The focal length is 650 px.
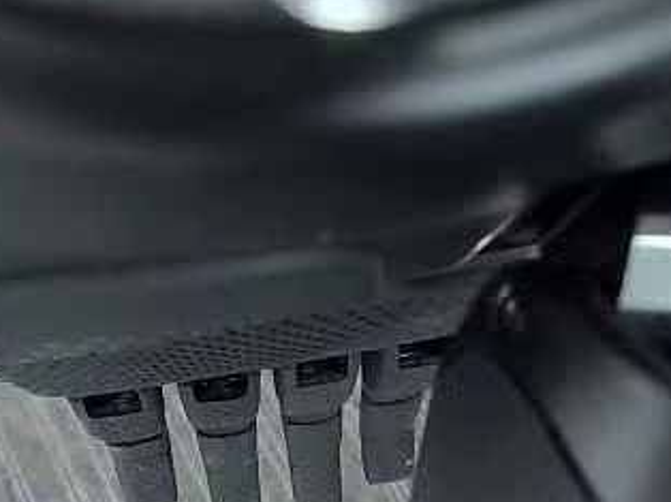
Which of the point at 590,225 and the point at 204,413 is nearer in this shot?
the point at 590,225

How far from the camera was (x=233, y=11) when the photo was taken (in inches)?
1.92

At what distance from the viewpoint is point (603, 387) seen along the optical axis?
0.156 feet

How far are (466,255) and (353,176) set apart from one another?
17 mm

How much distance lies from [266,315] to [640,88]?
1.49 inches

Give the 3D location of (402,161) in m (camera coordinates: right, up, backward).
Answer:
(0.005, 0.007, -0.053)

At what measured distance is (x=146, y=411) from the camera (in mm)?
125

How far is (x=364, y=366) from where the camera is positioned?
122mm

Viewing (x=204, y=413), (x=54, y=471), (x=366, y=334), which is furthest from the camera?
(x=54, y=471)

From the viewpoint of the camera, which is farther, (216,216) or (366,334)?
(366,334)

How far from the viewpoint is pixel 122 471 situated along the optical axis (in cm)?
14.0

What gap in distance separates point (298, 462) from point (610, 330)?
0.375ft

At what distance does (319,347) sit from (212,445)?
0.061 metres

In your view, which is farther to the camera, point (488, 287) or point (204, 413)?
point (204, 413)

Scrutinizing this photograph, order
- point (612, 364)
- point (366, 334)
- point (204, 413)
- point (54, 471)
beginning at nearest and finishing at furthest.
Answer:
1. point (612, 364)
2. point (366, 334)
3. point (204, 413)
4. point (54, 471)

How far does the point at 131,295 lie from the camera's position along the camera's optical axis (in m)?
0.061

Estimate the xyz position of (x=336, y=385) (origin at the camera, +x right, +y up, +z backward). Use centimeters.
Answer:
(0.0, -2.6, -12.2)

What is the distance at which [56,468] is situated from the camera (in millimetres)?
514

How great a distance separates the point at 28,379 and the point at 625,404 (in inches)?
3.26

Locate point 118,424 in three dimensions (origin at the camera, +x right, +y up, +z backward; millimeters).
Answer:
(-44, -35, -125)

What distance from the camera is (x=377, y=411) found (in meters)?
0.135

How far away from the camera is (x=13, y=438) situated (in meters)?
0.523

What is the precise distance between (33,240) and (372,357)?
0.242ft
